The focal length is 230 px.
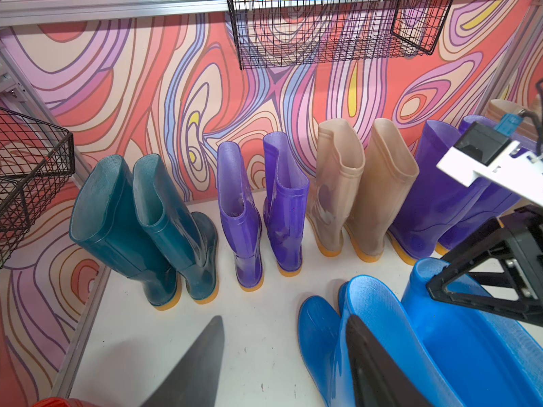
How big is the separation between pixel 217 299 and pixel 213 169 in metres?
0.354

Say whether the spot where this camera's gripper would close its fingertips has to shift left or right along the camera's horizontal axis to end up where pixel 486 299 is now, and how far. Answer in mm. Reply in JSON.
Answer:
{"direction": "right", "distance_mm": 174}

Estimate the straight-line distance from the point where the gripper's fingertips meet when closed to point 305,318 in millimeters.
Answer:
371

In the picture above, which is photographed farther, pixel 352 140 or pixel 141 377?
pixel 141 377

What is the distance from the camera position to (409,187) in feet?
1.116

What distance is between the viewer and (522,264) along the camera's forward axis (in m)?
0.156

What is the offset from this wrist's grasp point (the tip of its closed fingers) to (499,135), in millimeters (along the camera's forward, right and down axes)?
(75, 177, -100)

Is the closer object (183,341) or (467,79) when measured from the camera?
(183,341)

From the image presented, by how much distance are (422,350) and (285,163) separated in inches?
10.54

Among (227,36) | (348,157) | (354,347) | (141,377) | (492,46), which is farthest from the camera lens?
(492,46)

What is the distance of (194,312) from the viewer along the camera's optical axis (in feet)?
1.608

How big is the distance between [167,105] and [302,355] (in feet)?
1.929

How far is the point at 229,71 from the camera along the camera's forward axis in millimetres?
542

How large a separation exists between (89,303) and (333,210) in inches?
23.02

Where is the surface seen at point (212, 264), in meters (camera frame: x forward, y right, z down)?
(0.519, -0.128, 0.127)

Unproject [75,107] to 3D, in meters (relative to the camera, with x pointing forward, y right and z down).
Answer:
(0.532, -0.435, -0.201)

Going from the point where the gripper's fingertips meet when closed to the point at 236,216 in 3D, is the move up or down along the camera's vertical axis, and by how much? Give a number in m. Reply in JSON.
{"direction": "up", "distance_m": 0.033}

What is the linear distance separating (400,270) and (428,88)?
20.39 inches

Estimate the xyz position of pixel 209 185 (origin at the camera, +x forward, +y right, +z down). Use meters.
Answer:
(0.728, -0.191, -0.054)

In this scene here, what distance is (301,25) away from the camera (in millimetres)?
505

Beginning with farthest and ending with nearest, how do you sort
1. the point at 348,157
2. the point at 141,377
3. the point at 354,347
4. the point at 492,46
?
1. the point at 492,46
2. the point at 141,377
3. the point at 348,157
4. the point at 354,347

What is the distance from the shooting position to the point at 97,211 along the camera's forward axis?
0.312m

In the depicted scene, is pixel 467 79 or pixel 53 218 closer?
pixel 53 218

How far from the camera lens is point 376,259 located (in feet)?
1.718

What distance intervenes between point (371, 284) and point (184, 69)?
55.4 cm

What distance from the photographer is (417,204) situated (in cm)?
44.4

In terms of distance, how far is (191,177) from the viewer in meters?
0.700
